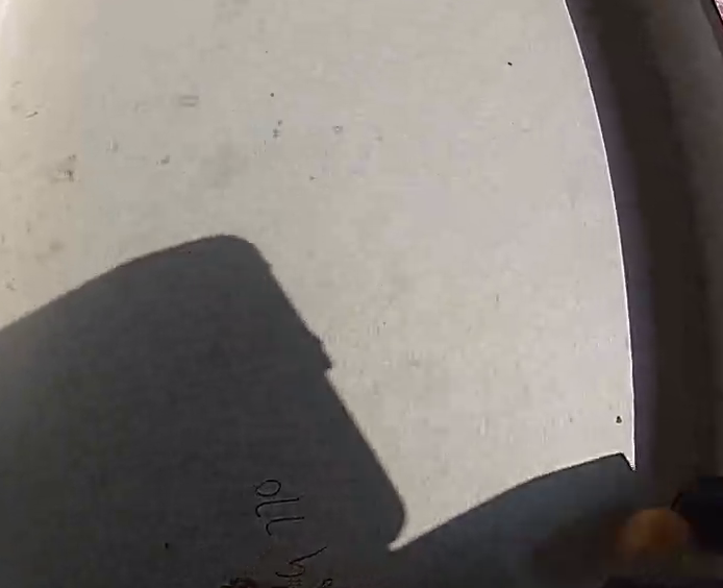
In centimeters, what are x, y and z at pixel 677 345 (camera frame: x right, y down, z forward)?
(8.9, 1.0, 16.5)

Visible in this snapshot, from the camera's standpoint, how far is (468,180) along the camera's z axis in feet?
0.546

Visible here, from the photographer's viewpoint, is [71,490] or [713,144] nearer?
[71,490]

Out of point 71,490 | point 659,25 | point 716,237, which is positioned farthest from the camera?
point 659,25

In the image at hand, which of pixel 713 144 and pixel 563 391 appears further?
pixel 713 144

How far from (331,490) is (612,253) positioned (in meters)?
0.099

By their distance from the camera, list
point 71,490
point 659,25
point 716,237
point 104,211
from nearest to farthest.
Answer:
1. point 71,490
2. point 104,211
3. point 716,237
4. point 659,25

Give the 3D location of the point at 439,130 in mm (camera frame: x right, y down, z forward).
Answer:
(22, -44, 170)

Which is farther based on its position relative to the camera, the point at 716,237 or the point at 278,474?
the point at 716,237

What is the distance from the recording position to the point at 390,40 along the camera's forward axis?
178 mm

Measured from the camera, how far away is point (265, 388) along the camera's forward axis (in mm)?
140

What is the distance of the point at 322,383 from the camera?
0.143m

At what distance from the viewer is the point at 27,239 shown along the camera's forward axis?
0.464ft

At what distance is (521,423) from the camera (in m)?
0.149

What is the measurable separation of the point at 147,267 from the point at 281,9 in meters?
0.088

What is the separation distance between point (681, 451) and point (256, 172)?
13.2 centimetres

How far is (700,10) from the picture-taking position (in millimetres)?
180

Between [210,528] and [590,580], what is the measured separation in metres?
0.094

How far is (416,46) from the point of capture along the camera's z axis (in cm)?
17.8

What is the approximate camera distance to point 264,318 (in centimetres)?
14.5

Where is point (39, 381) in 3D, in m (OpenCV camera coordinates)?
(-0.072, 0.017, 0.131)

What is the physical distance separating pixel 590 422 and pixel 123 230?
0.402ft
